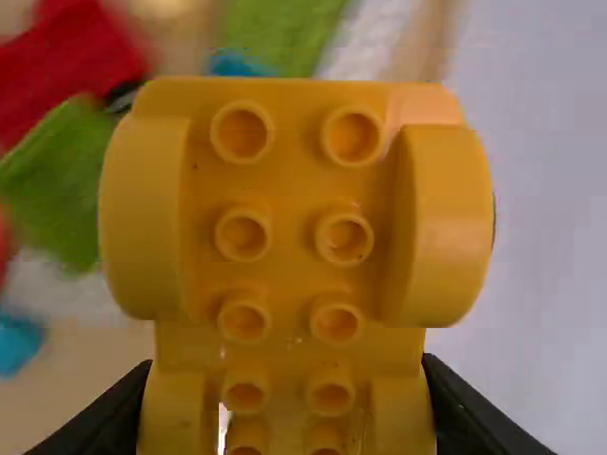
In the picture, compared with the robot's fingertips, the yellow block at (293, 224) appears higher.
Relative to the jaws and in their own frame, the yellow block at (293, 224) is 0.1 centimeters right, 4.4 centimeters up and 0.9 centimeters back.
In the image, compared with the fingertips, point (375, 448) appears lower.
